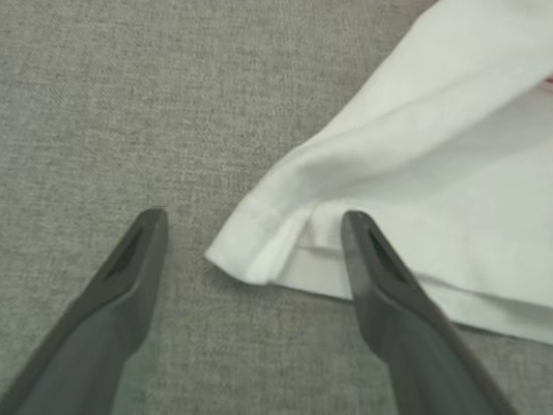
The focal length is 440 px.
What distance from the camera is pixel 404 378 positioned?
0.074 meters

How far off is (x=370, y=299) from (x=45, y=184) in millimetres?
84

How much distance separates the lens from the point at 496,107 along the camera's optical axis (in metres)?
0.108

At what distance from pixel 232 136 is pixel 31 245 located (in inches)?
2.34

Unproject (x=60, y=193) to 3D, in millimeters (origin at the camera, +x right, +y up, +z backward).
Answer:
(-56, 4, -107)

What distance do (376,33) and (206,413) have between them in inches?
5.11

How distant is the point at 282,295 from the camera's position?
4.11 inches

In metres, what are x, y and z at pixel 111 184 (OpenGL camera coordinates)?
(-0.043, 0.006, -0.110)

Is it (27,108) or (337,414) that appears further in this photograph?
(27,108)

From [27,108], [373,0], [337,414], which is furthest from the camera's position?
[373,0]

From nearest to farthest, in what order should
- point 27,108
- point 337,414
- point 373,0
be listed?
point 337,414
point 27,108
point 373,0

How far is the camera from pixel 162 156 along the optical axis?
0.379 feet

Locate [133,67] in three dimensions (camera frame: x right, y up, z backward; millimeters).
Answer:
(-44, 43, -129)

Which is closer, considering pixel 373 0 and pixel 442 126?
pixel 442 126

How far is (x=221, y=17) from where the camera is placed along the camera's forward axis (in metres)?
0.144

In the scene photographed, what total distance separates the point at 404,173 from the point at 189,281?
0.060 m

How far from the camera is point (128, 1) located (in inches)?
5.62

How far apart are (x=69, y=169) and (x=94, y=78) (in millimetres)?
32

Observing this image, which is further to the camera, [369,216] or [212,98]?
[212,98]

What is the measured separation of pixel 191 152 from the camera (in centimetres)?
11.8

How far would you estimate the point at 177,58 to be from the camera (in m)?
0.133

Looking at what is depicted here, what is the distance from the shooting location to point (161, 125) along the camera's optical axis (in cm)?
12.0
